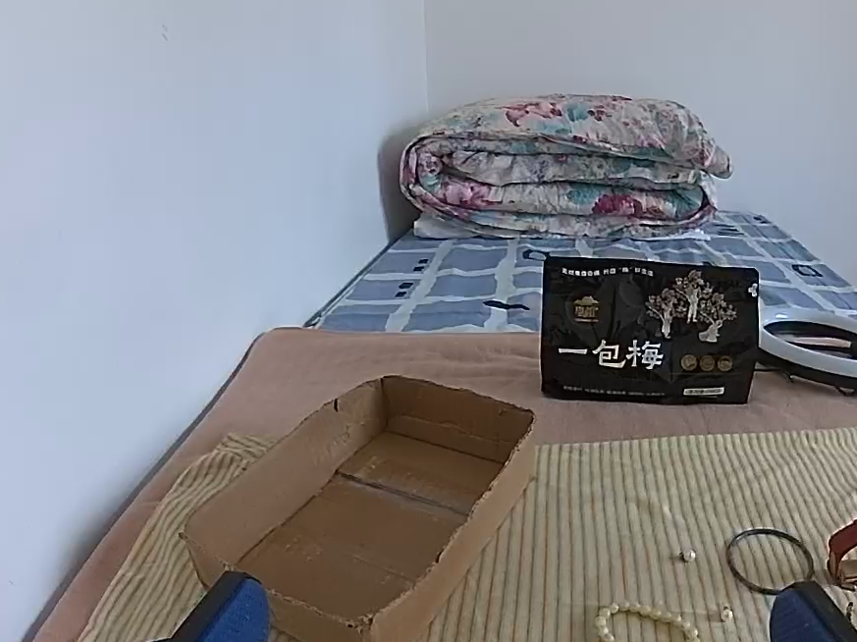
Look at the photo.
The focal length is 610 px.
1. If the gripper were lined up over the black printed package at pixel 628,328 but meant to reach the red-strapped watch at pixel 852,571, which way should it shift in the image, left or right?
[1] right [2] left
1
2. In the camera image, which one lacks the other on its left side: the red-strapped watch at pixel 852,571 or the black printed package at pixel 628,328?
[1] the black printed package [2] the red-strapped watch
1
